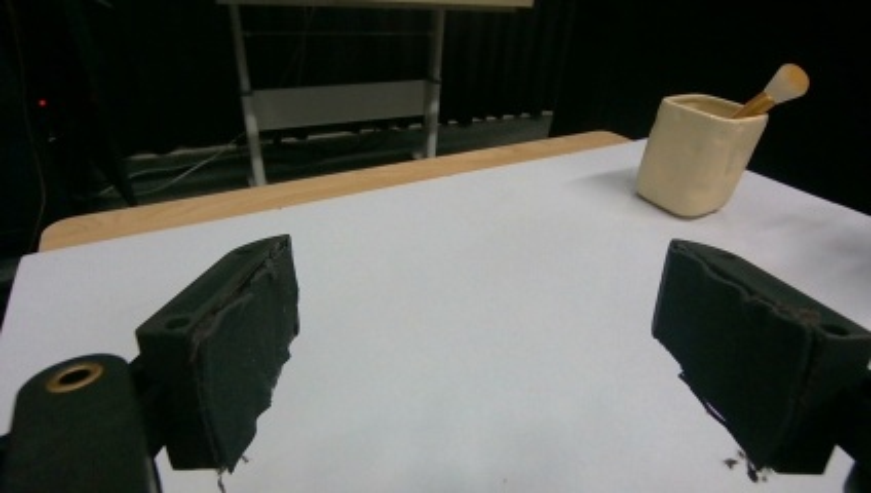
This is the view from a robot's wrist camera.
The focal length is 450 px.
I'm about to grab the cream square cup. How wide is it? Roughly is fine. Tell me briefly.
The cream square cup has a width of 0.10 m.

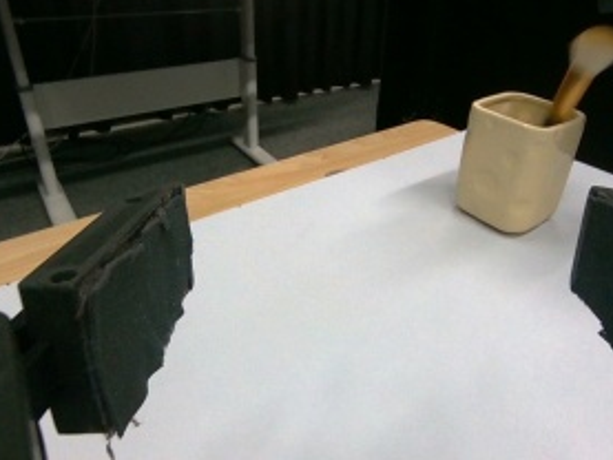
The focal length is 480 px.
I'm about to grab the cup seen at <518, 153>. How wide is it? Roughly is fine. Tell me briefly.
The cup seen at <518, 153> has a width of 0.10 m.

